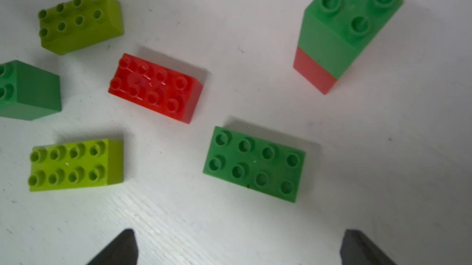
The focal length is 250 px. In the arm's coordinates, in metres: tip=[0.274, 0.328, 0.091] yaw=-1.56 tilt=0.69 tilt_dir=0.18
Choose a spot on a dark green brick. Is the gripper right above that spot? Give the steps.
Dark green brick: at (259, 164)
Spot straight below the gripper: (254, 206)
Offset right in the picture ≈ 0.005 m
Offset up in the picture ≈ 0.028 m
Picture right, in the arm's axes = (cos(yaw), sin(yaw)) = (cos(-1.56), sin(-1.56)) = (0.011, -1.000)
Picture up, in the arm's axes = (-sin(yaw), cos(yaw)) = (1.000, 0.011)
Move = offset right × picture right + offset up × picture up = 0.005 × (0.011, -1.000) + 0.028 × (1.000, 0.011) = (0.028, -0.005) m
Target = tip + move = (0.274, 0.328) + (0.028, -0.005) = (0.302, 0.323) m
Length of the move = √(0.028² + (-0.005)²) = 0.028 m
Lined up (within 0.02 m)? 0.028 ≥ 0.02, so no
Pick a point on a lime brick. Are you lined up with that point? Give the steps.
Lime brick: at (82, 22)
Spot straight below the gripper: (254, 206)
Offset right in the picture ≈ -0.140 m
Offset up in the picture ≈ 0.134 m
Picture right, in the arm's axes = (cos(yaw), sin(yaw)) = (cos(-1.56), sin(-1.56)) = (0.011, -1.000)
Picture up, in the arm's axes = (-sin(yaw), cos(yaw)) = (1.000, 0.011)
Move = offset right × picture right + offset up × picture up = -0.140 × (0.011, -1.000) + 0.134 × (1.000, 0.011) = (0.132, 0.141) m
Target = tip + move = (0.274, 0.328) + (0.132, 0.141) = (0.406, 0.469) m
Length of the move = √(0.132² + 0.141²) = 0.193 m
Lined up (within 0.02 m)? 0.193 ≥ 0.02, so no
